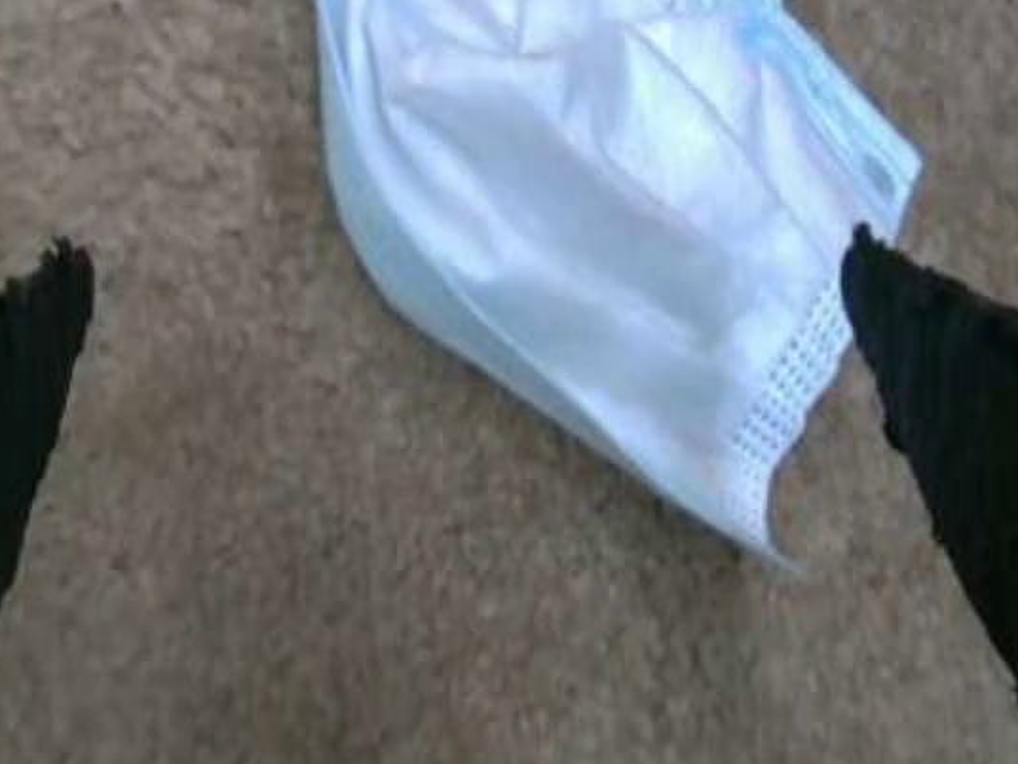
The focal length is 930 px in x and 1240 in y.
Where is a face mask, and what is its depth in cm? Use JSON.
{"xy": [597, 189], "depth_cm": 14.4}
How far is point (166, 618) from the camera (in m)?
0.133
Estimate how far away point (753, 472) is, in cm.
14.6
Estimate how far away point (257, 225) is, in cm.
15.2
